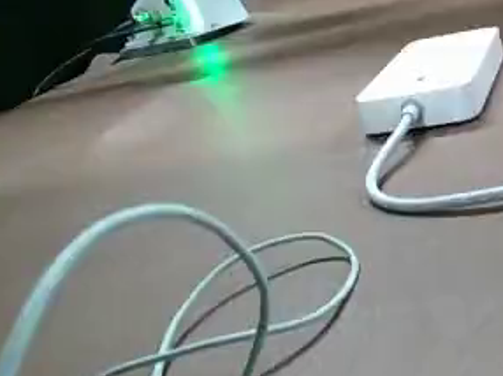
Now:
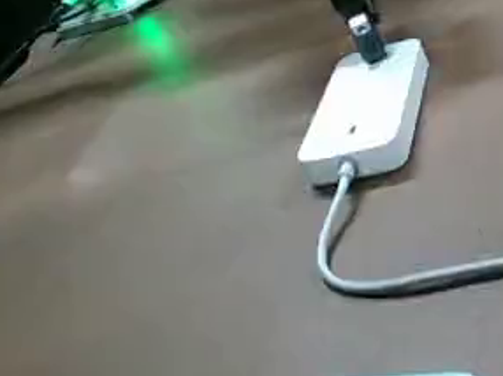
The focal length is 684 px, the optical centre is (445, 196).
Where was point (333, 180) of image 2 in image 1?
[392, 127]
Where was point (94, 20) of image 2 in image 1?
[158, 42]
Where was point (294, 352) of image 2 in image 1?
[327, 261]
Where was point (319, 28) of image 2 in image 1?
[386, 40]
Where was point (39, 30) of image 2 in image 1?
[104, 42]
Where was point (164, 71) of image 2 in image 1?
[220, 70]
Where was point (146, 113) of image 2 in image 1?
[195, 97]
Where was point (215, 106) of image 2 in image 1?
[268, 90]
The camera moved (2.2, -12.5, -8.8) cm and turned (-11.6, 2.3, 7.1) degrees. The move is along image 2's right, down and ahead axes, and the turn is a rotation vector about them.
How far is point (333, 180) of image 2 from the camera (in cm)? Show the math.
In image 1: (392, 127)
Lens distortion: small
Corrected for the turn = (392, 127) rotated by (11.6, -2.3, -7.1) degrees = (344, -9)
Shift in y = -9 - 180 = -189 px
Pixels from centre = -9 - 196 = -205 px
Depth = (focal length * move down - pixels from centre * move ahead) / shift = (684 * (-12.5) - (-205) * (-8.8)) / (-189) = (-8550 - 1804) / (-189) = -10354 / (-189) = 54.8 cm
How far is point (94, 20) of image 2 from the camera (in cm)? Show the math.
In image 1: (158, 42)
Lens distortion: small
Corrected for the turn = (158, 42) rotated by (11.6, -2.3, -7.1) degrees = (78, -74)
Shift in y = -74 - 20 = -94 px
Pixels from centre = -74 - 196 = -270 px
Depth = (focal length * move down - pixels from centre * move ahead) / shift = (684 * (-12.5) - (-270) * (-8.8)) / (-94) = (-8550 - 2376) / (-94) = -10926 / (-94) = 116.2 cm
